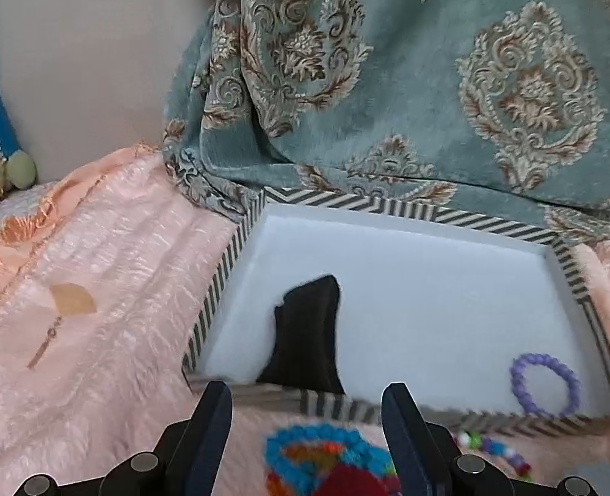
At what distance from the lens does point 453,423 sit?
8.01 inches

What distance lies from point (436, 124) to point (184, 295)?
13.63 inches

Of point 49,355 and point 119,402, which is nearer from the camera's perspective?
point 119,402

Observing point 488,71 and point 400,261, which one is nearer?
point 400,261

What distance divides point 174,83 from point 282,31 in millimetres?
148

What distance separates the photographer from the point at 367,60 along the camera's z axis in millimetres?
401

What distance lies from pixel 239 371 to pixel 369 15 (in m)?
0.395

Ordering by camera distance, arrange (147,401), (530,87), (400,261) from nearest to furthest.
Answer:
(147,401), (400,261), (530,87)

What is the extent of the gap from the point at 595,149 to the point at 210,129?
0.502 metres

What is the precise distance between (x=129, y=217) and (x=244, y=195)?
0.138 meters

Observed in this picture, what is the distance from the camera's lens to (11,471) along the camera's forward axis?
15.3 centimetres

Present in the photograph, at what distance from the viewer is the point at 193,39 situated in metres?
0.416

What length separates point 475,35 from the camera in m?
0.385

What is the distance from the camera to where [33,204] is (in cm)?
50.8

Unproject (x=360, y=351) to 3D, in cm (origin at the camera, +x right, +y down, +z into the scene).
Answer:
(4.2, 7.6, 27.1)

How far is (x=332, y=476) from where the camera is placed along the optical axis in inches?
6.59

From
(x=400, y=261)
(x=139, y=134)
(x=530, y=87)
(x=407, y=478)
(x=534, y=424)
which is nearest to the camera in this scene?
(x=407, y=478)

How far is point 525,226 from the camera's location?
357mm

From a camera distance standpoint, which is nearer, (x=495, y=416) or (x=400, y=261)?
(x=495, y=416)

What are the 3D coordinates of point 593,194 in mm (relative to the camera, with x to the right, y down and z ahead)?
(394, -91, 404)

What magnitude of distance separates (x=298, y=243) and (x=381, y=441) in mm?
210

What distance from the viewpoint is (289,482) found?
184mm

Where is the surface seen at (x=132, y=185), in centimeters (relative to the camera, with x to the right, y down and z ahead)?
(-22.5, -8.8, 45.7)
